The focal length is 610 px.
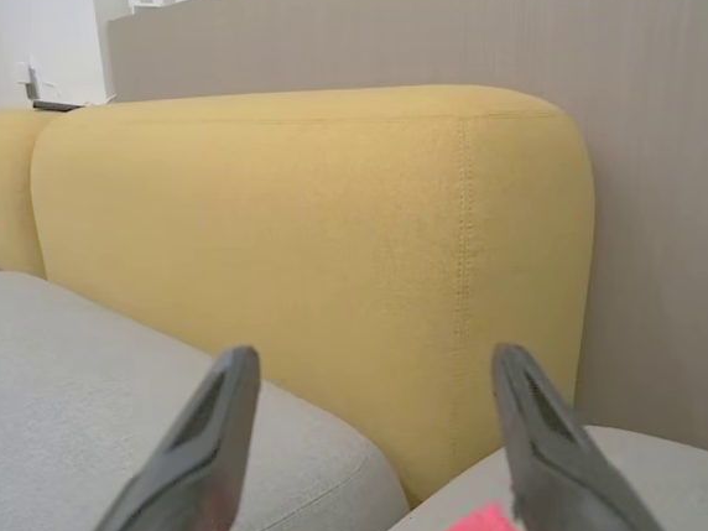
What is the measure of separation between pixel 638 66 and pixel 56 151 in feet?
3.431

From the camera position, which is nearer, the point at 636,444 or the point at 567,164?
the point at 636,444

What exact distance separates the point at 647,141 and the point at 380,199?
353mm

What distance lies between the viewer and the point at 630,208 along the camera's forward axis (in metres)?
0.760

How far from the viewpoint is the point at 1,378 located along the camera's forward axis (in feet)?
2.263

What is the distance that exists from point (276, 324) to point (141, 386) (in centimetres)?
18.3

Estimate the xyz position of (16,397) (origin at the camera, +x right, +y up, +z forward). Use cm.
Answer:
(-35.6, -14.0, 63.5)

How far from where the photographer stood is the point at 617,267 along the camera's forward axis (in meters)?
0.783

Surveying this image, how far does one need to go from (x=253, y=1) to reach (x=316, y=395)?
0.800 metres

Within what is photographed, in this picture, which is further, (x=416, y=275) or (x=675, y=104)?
(x=675, y=104)

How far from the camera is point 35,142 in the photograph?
1.340m

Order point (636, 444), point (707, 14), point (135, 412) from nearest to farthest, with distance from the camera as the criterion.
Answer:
1. point (636, 444)
2. point (135, 412)
3. point (707, 14)

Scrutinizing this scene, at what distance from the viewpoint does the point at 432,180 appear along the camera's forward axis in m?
0.601

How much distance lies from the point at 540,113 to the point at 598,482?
2.167 feet

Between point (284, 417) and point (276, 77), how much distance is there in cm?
75.7

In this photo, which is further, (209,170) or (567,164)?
(209,170)

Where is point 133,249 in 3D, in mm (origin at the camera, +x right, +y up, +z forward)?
(-369, 25, 1029)

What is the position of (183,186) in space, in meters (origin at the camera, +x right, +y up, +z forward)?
(-0.245, 0.113, 0.893)

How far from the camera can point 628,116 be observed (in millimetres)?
747

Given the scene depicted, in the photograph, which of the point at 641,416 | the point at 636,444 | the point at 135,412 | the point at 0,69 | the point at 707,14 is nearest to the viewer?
the point at 636,444

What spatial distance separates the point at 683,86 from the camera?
69.8 cm

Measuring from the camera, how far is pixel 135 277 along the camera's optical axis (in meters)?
1.036

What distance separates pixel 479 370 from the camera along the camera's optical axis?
2.048 feet
